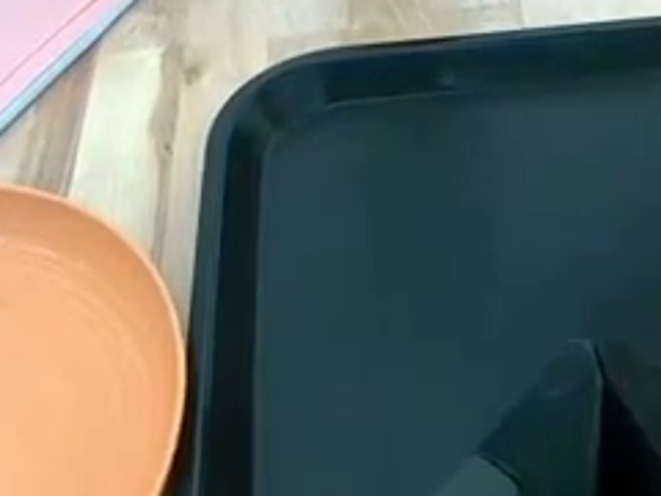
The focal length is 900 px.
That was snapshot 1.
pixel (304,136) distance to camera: 44.7 cm
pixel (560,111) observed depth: 43.6 cm
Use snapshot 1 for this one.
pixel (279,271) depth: 39.3 cm
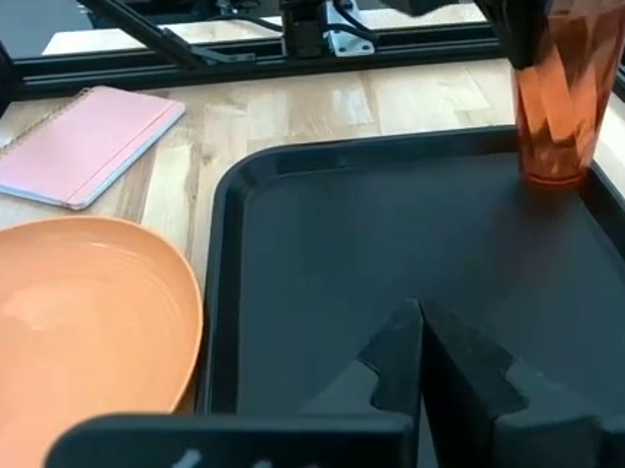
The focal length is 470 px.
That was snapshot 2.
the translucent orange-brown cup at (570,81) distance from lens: 32.8 cm
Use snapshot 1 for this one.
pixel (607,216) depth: 38.6 cm
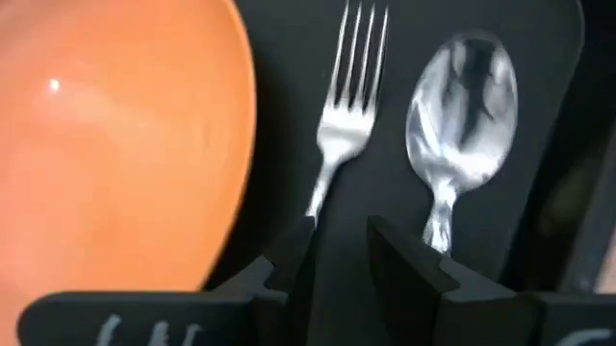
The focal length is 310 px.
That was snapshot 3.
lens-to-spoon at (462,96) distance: 13.7 cm
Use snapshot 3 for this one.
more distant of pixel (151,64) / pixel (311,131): pixel (151,64)
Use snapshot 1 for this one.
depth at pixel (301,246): 40.1 cm
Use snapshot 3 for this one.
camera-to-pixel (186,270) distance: 13.9 cm
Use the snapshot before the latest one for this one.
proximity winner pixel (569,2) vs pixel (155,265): pixel (569,2)
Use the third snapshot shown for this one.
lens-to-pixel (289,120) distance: 16.0 cm
